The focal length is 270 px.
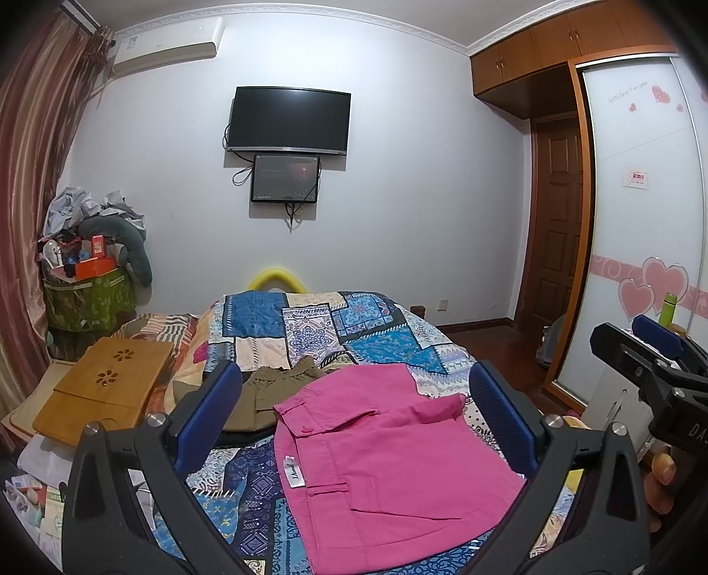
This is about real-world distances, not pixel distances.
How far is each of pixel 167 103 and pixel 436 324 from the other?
2.649 metres

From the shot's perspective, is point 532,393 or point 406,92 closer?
point 532,393

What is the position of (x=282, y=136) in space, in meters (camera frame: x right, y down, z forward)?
(-0.436, -0.886, 1.408)

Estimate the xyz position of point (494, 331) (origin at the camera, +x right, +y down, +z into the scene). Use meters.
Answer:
(1.302, 0.436, 2.281)

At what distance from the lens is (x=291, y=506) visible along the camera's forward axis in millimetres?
219

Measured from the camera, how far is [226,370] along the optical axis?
0.100 m

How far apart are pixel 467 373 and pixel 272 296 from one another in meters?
0.726

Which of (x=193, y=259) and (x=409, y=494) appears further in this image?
(x=193, y=259)

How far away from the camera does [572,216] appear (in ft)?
5.300

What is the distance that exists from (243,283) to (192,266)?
0.365 meters

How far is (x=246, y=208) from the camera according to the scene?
60.28 inches

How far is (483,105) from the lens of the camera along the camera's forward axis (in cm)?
177.6

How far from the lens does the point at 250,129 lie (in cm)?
134.0

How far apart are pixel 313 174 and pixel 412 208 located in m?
0.735

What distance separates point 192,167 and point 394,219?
139.0 cm

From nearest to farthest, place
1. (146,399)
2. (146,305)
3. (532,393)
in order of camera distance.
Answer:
(146,399) → (532,393) → (146,305)

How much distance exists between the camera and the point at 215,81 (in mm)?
1222

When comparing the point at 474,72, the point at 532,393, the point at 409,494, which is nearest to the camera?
the point at 409,494

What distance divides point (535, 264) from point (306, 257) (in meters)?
1.951

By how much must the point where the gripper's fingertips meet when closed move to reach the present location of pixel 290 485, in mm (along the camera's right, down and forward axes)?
(-77, 203, 122)

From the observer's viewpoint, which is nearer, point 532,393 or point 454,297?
point 532,393

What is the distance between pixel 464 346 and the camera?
201.7 centimetres

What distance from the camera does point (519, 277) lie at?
2258mm

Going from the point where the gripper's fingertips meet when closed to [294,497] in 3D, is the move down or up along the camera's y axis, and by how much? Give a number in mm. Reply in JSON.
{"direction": "down", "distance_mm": 206}

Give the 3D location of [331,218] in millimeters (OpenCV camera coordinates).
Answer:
(-153, -424, 1698)

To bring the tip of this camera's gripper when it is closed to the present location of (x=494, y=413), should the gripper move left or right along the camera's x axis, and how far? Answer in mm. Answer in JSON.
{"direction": "right", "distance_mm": 53}

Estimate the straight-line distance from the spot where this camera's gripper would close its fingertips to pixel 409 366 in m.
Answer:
0.543
